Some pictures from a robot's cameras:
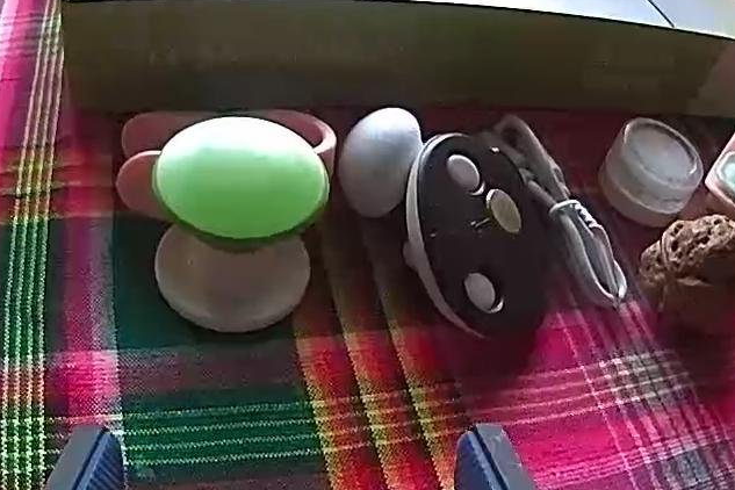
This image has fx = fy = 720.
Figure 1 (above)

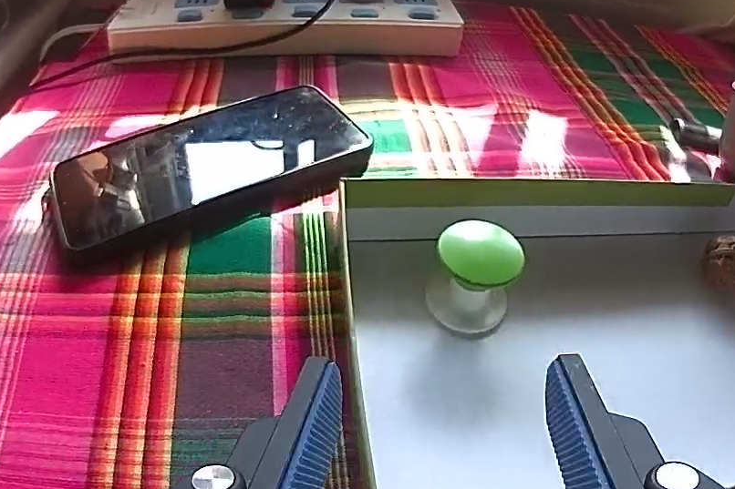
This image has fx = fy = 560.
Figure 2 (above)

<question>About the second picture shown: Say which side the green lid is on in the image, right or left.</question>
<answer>right</answer>
